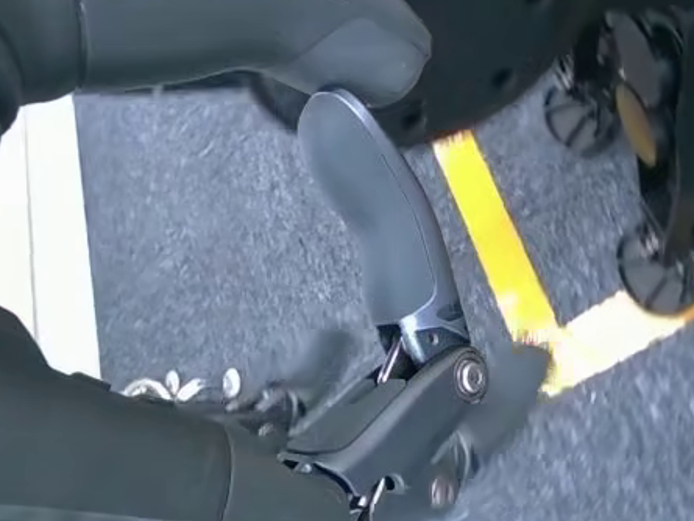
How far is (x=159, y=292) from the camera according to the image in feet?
3.236

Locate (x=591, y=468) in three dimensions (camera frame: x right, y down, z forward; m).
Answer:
(0.216, 0.184, 0.562)

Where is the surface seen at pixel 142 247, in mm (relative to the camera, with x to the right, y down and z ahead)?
(-293, -18, 1028)

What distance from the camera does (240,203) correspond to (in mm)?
931

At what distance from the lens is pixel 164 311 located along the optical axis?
0.972m

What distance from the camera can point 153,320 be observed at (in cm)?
98.0

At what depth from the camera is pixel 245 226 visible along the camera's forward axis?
3.003 feet

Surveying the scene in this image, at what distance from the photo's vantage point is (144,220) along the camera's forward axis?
3.405 ft

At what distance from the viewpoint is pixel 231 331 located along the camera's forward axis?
88.8 cm

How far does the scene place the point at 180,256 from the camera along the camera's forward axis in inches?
38.43

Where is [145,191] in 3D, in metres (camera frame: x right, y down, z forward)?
(-0.294, -0.102, 1.051)

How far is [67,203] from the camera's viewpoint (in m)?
1.115
